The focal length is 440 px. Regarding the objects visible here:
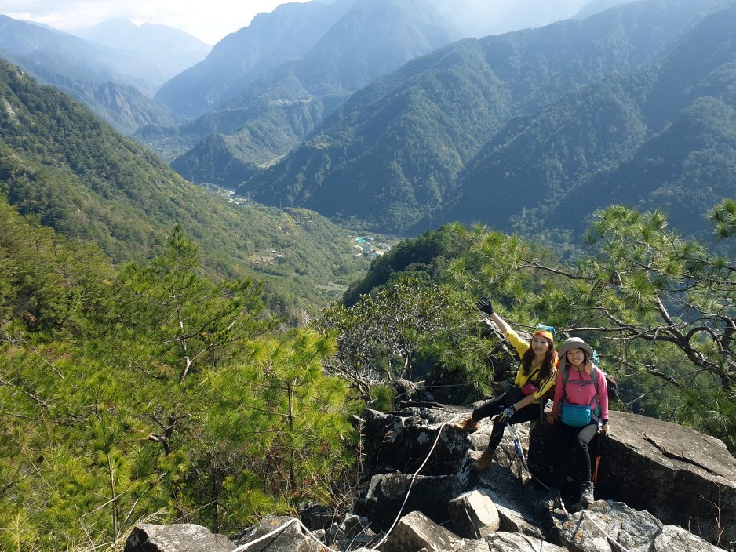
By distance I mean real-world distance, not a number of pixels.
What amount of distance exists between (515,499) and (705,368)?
3193 millimetres

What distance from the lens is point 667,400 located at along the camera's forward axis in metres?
5.71

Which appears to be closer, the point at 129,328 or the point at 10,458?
the point at 10,458

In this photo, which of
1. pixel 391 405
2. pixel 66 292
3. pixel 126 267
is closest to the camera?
pixel 391 405

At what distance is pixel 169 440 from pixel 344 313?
5.02 meters

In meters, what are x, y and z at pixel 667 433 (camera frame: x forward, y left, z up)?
(4.45, -3.12, -1.64)

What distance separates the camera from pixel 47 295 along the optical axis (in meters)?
20.1

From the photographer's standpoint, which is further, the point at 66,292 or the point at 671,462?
the point at 66,292

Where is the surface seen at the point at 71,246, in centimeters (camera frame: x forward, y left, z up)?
(3575, 2383, 233)

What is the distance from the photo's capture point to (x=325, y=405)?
461 centimetres

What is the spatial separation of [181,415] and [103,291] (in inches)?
599

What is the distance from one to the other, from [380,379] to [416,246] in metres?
55.7

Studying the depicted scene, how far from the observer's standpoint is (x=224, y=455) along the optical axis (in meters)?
5.28

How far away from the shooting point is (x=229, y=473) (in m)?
5.21

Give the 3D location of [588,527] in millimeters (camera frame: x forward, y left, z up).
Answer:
(3548, -1825, -2085)

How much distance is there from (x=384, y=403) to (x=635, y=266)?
410cm

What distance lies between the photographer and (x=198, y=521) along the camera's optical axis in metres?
4.98

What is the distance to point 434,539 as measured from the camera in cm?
328

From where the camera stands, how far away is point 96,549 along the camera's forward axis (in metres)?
3.66

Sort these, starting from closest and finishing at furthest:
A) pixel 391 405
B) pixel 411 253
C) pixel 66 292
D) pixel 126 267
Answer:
pixel 391 405
pixel 126 267
pixel 66 292
pixel 411 253

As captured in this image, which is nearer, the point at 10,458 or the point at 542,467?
the point at 542,467

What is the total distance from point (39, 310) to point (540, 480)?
72.3ft

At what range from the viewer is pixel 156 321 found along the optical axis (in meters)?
8.32
